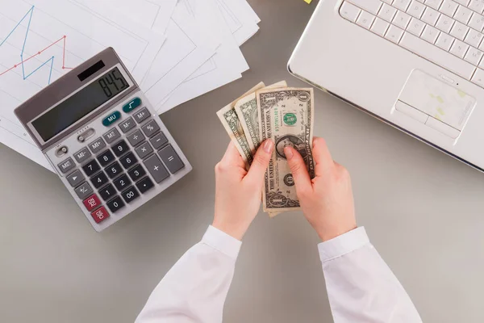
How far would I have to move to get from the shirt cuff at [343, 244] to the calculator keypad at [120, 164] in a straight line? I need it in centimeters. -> 29.6 centimeters.
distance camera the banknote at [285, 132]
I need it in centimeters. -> 73.1 centimeters.
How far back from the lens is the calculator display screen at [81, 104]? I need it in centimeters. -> 71.2 centimeters.
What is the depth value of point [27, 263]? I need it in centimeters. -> 76.7 centimeters.
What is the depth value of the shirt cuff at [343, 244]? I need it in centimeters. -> 72.0 centimeters.
